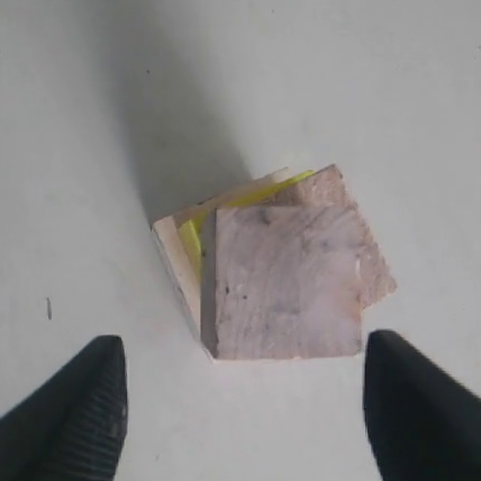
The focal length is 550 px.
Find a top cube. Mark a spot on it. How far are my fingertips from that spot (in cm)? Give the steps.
Where the fingertips would meet: at (246, 375), depth: about 12.0 cm
Top cube: at (286, 281), depth: about 14.4 cm
Ahead = object depth - fingertip depth = 14.4 - 12.0 = 2.4 cm
Right of the fingertips: about 1.1 cm
Down from the fingertips: about -1.8 cm
Total distance = sqrt(ahead^2 + right^2 + down^2) = sqrt(2.4^2 + 1.1^2 + (-1.8)^2) = 3.2 cm
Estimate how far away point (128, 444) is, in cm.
35.1
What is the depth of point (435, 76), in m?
0.41
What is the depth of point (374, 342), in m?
0.11
